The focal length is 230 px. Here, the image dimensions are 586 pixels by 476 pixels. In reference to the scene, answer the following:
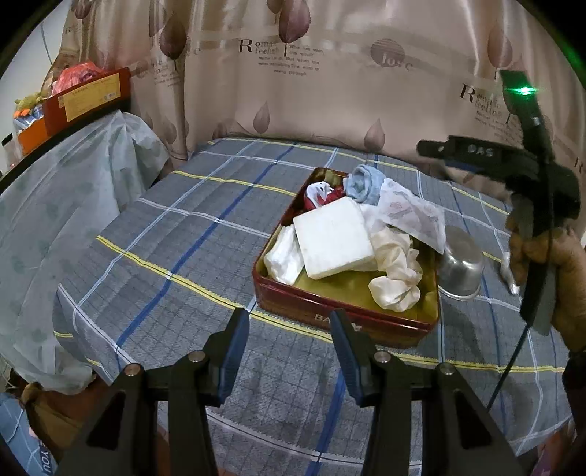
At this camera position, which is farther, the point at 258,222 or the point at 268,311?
the point at 258,222

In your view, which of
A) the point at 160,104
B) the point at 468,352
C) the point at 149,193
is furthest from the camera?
the point at 160,104

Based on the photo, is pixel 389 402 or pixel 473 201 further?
pixel 473 201

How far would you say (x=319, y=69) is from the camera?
377 mm

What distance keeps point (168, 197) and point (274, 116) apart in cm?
33.3

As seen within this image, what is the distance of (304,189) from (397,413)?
0.914 feet

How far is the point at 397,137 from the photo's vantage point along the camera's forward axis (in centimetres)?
44.0

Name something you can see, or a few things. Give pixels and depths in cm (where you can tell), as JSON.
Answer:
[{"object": "white foam block", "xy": [333, 237], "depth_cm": 22.0}, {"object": "red tin tray", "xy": [327, 308]}, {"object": "white cloth", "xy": [284, 257], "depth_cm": 22.8}, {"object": "blue towel", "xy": [363, 184], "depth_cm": 26.2}, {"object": "metal bowl", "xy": [460, 263], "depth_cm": 22.4}, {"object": "cream scrunchie", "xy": [396, 271], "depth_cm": 19.3}]

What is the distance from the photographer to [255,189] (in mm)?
370

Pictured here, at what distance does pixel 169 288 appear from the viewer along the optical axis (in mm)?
226

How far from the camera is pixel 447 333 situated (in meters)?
0.196

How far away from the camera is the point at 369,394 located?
62 millimetres

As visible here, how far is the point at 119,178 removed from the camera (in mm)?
588

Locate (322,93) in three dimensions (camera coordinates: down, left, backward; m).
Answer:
(-0.368, -0.076, -0.419)

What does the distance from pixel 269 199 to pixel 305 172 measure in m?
0.116

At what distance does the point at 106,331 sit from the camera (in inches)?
6.78

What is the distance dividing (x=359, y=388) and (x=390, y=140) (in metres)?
0.547

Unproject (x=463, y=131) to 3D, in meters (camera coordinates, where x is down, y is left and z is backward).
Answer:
(-0.286, -0.411, -0.350)
